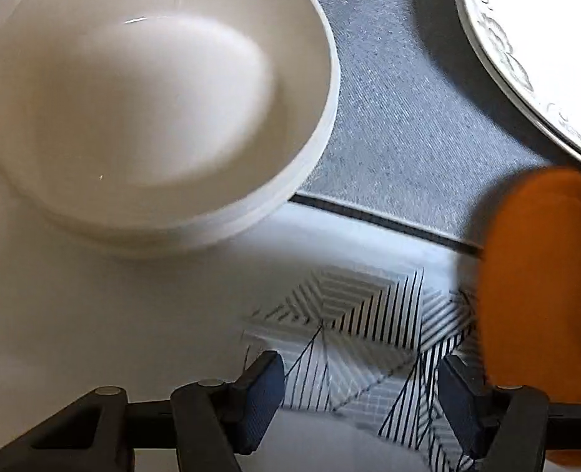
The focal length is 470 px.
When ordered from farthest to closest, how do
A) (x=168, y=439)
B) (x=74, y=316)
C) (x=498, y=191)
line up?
1. (x=498, y=191)
2. (x=74, y=316)
3. (x=168, y=439)

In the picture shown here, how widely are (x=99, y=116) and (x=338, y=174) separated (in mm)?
102

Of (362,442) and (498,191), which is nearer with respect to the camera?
(362,442)

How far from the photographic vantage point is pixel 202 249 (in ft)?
0.570

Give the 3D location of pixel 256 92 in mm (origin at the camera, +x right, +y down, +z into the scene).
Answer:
(-15, -58, 183)

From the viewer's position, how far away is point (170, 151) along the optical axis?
17.7 centimetres

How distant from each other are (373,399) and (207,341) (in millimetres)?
66

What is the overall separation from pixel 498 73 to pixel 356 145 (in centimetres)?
7.1

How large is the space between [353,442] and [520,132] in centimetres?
16.9

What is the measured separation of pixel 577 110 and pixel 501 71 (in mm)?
85

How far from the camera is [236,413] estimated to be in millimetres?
100

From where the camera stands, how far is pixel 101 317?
162 mm

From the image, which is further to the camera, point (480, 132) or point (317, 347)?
point (480, 132)

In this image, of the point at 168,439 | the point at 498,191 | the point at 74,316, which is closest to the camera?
the point at 168,439

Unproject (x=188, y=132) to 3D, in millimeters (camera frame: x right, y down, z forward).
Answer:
(-41, -41, 180)

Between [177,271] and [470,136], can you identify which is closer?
[177,271]

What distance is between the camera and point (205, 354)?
165mm

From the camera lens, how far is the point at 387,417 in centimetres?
16.8

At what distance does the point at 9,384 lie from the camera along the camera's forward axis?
0.492ft

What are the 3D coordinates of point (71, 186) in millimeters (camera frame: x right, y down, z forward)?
(-83, -19, 162)

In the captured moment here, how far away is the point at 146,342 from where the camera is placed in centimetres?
16.3

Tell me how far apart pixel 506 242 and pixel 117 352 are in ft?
0.548

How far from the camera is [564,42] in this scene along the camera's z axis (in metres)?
0.231
